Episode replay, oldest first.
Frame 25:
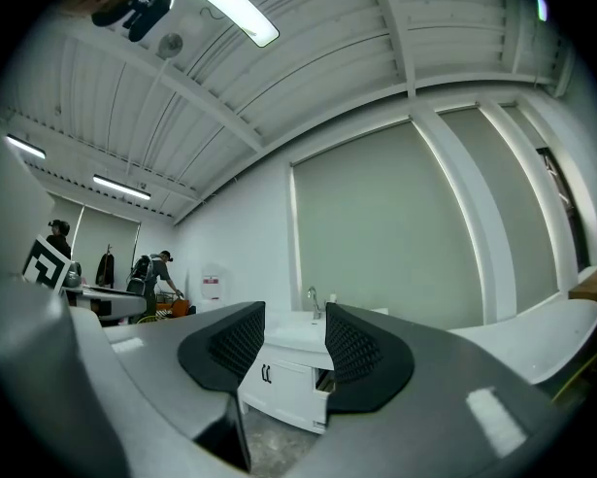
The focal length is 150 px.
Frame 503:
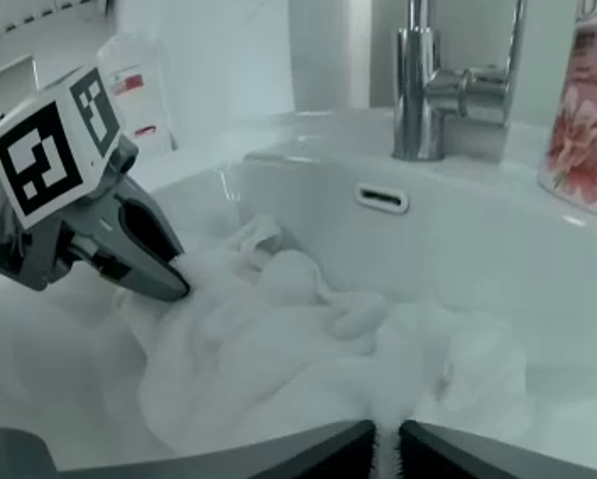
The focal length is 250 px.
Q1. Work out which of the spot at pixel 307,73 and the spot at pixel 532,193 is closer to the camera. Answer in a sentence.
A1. Between the spot at pixel 307,73 and the spot at pixel 532,193, the one closer to the camera is the spot at pixel 532,193.

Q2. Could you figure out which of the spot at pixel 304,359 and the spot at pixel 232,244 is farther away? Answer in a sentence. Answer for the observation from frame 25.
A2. Comparing how far the spot at pixel 304,359 and the spot at pixel 232,244 are from the camera, the farther is the spot at pixel 232,244.

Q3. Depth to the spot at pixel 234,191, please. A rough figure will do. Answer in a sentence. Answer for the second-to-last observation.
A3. The camera sees the spot at pixel 234,191 at a depth of 211 cm.

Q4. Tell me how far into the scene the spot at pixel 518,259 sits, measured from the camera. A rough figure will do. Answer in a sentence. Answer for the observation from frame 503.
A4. The depth of the spot at pixel 518,259 is 14 cm.

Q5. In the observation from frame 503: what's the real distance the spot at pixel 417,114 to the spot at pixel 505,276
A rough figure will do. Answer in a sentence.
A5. The vector from the spot at pixel 417,114 to the spot at pixel 505,276 has a length of 16 cm.

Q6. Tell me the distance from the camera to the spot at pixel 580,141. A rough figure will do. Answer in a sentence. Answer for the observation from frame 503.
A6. The range from the camera to the spot at pixel 580,141 is 10 cm.

